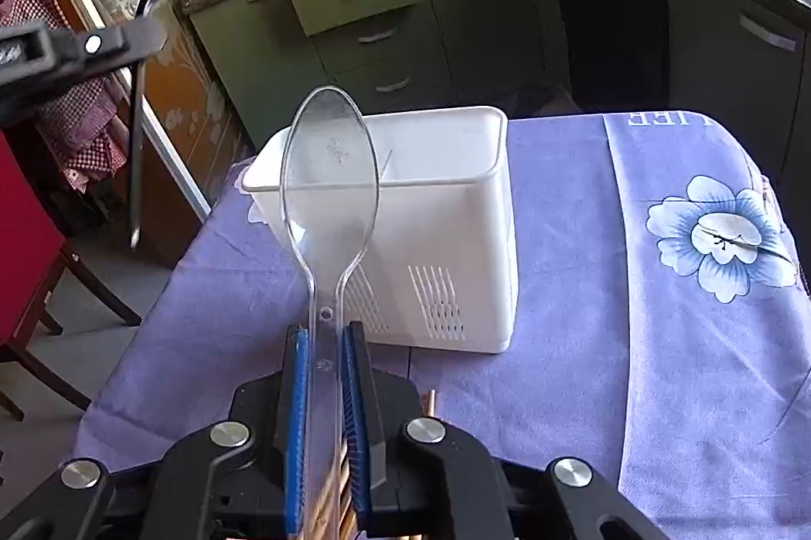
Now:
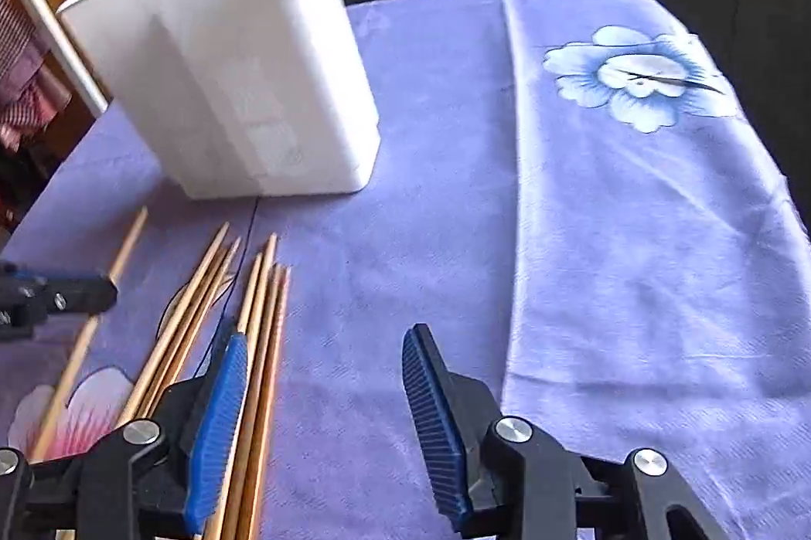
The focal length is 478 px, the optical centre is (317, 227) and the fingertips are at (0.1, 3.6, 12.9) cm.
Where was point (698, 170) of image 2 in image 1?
[760, 341]
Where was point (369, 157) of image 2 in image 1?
[511, 322]
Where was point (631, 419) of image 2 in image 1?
out of view
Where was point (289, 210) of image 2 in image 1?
[442, 366]
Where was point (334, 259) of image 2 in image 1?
[485, 417]
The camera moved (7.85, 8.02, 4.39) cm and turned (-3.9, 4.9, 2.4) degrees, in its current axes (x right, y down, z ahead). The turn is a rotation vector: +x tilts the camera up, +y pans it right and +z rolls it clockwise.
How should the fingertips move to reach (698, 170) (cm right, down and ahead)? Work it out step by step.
Match in image 1: (760, 341)
Lens distortion: too large to triangulate
Depth by eye ≈ 19.4 cm
Right of the camera ≈ 20.5 cm
Down from the camera ≈ -3.1 cm
From the fingertips = (right, down, depth) - fingertips = (20.5, -3.1, 19.4) - (0.1, 3.6, 12.9) = (20.4, -6.7, 6.5) cm
Is that point where the fingertips would close? no
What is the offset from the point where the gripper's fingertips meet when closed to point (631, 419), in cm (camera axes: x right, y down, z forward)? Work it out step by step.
Match in image 1: out of view, so can't triangulate
Depth by eye ≈ 13.8 cm
Right of the camera ≈ 11.6 cm
Down from the camera ≈ 7.1 cm
From the fingertips = (right, down, depth) - fingertips = (11.6, 7.1, 13.8) - (0.1, 3.6, 12.9) = (11.5, 3.5, 0.9) cm
Is that point where the fingertips would close? no
